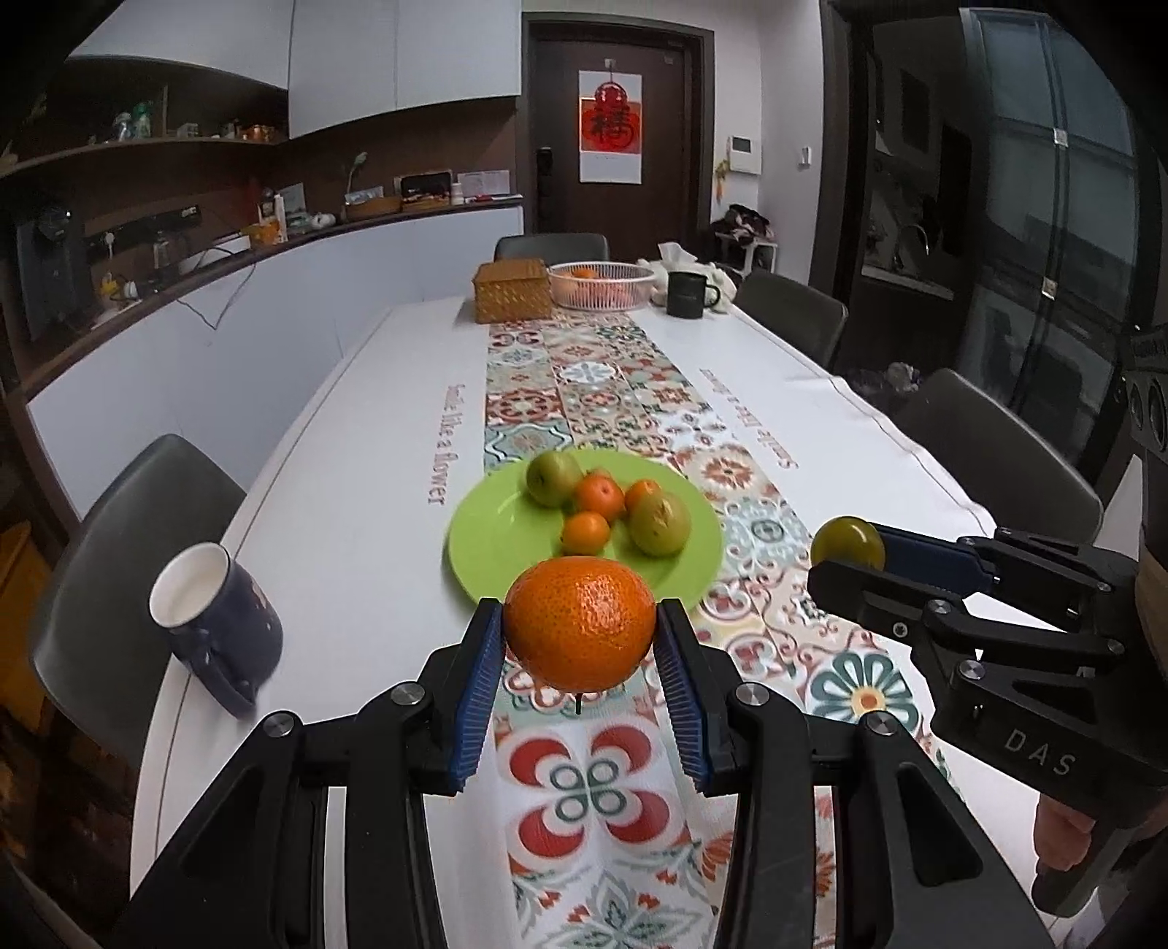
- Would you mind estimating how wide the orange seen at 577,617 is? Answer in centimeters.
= 3.8
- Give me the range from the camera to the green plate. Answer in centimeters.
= 36.7
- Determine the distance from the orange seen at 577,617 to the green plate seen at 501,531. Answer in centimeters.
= 27.2
